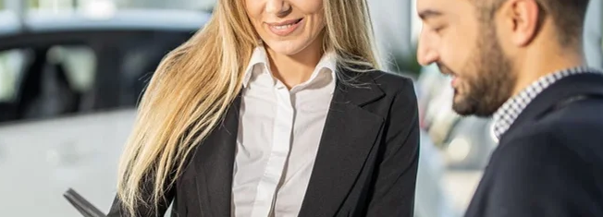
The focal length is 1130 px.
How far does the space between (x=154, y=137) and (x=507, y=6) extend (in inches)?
33.1

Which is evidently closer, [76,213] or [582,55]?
[582,55]

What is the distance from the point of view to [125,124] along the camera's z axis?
4300 mm

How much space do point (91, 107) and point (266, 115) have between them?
2486 millimetres

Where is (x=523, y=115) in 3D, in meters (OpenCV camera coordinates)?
(0.23, 0.01, 1.20)

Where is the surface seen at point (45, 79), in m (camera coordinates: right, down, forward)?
(-1.00, -0.11, 4.40)

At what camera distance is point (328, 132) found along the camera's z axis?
190 cm

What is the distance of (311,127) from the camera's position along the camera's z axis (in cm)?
194

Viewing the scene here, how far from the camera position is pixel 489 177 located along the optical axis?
1161mm

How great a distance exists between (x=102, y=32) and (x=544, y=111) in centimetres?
344

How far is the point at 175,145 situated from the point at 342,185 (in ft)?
0.94

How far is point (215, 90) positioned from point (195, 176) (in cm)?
16

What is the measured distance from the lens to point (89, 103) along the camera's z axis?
170 inches

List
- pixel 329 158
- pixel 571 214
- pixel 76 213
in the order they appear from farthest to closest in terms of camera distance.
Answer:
pixel 76 213, pixel 329 158, pixel 571 214

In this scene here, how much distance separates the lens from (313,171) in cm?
186

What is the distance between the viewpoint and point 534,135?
1.14 meters

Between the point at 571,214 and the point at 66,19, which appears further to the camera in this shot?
the point at 66,19

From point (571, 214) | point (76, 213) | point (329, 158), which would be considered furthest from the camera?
point (76, 213)

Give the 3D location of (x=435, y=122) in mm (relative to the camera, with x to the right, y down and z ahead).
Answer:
(748, 77, 6384)

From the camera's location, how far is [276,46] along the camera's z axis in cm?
193

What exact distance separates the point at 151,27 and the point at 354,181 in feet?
9.21

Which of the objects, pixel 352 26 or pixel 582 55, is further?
pixel 352 26

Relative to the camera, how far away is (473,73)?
124 centimetres
